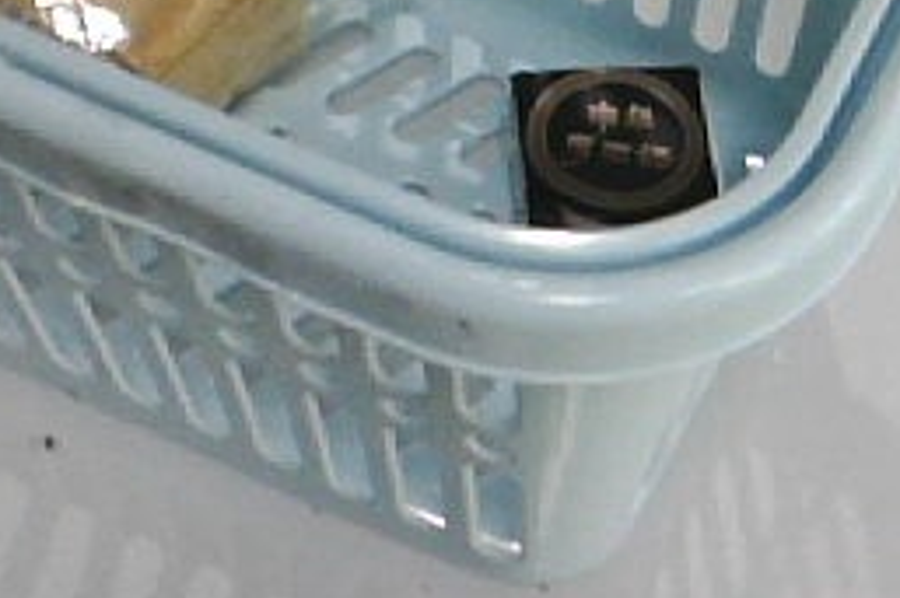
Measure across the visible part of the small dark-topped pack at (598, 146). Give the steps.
Actual size ≈ 5.1 cm
Edges: (521, 154), (706, 136)
Size in the image = sqrt((706 - 521)^2 + (154 - 136)^2) = 186 px
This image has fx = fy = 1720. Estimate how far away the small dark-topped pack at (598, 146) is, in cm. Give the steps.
Depth = focal length * actual size / size in the image = 1720 * 5.1 / 186 = 47.2 cm
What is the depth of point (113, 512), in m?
0.44
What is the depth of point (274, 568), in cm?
43.5
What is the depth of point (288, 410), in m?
0.39
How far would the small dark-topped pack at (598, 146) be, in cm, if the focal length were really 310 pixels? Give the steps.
Depth = focal length * actual size / size in the image = 310 * 5.1 / 186 = 8.5 cm
